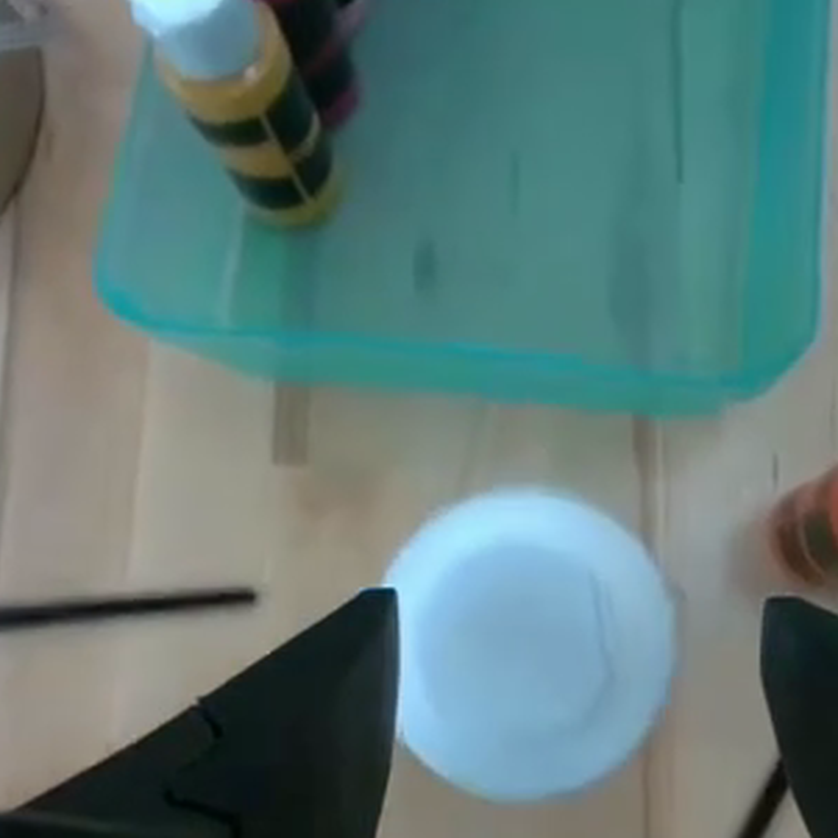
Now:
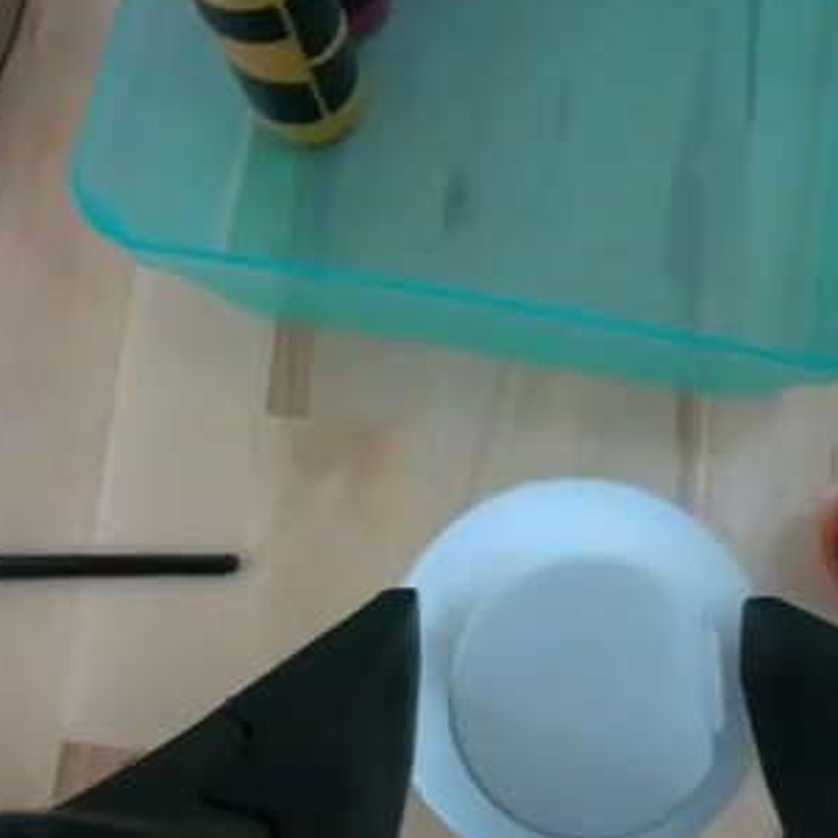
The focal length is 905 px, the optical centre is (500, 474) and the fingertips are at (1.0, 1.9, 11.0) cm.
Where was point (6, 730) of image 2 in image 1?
[61, 756]
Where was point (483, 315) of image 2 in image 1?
[452, 366]
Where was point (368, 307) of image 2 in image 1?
[353, 366]
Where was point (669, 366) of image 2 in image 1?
[619, 396]
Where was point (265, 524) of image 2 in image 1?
[277, 560]
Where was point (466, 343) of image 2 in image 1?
[442, 391]
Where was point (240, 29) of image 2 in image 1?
[230, 137]
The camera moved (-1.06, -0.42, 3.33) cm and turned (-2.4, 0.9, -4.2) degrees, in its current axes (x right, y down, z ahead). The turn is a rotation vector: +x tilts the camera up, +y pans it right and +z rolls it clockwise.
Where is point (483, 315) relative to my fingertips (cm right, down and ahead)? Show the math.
In image 1: (452, 366)
Lens distortion: small
With the camera's turn undone = (452, 366) rotated by (2.4, -0.9, 4.2) degrees = (447, 323)
Parallax in x = 447 - 483 = -36 px
Pixels from centre = 447 - 500 = -53 px
Depth = (focal length * move right - pixels from centre * move ahead) / parallax = (905 * (-1.06) - (-53) * 3.33) / (-36) = (-959.3 - (-176.49)) / (-36) = -782.81 / (-36) = 21.7 cm
Right of the camera = (x - centre x) * depth / focal length = (483 - 500) * 21.7 / 905 = -0.4 cm
Down from the camera = (y - centre y) * depth / focal length = (315 - 474) * 21.7 / 905 = -3.8 cm
Offset = (right, down, depth) - fingertips = (-0.4, -3.8, 21.7) - (1.0, 1.9, 11.0) = (-1.4, -5.7, 10.7) cm
Is that point where the fingertips would close? no
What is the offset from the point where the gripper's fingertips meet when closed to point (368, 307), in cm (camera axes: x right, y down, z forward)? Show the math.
In image 1: (353, 366)
Lens distortion: small
With the camera's turn undone = (353, 366) rotated by (2.4, -0.9, 4.2) degrees = (347, 316)
Parallax in x = 347 - 368 = -21 px
Pixels from centre = 347 - 500 = -153 px
Depth = (focal length * move right - pixels from centre * move ahead) / parallax = (905 * (-1.06) - (-153) * 3.33) / (-21) = (-959.3 - (-509.49)) / (-21) = -449.81 / (-21) = 21.4 cm
Right of the camera = (x - centre x) * depth / focal length = (368 - 500) * 21.4 / 905 = -3.1 cm
Down from the camera = (y - centre y) * depth / focal length = (307 - 474) * 21.4 / 905 = -3.9 cm
Offset = (right, down, depth) - fingertips = (-3.1, -3.9, 21.4) - (1.0, 1.9, 11.0) = (-4.1, -5.8, 10.4) cm
Is that point where the fingertips would close? no
